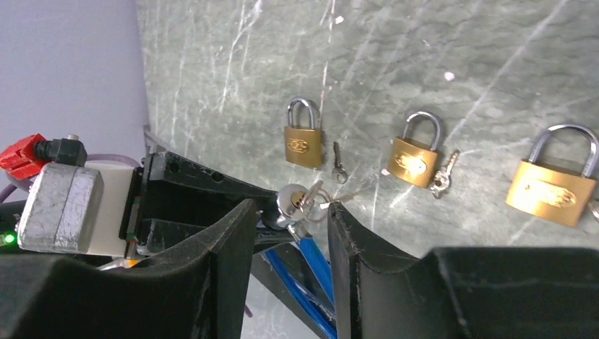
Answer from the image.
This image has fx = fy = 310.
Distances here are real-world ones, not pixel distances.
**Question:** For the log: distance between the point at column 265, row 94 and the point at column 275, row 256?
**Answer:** about 21.8cm

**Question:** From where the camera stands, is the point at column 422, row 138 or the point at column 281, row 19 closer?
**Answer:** the point at column 422, row 138

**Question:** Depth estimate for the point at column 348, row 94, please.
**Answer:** about 28.5cm

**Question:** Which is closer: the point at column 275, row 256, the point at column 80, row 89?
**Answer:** the point at column 275, row 256

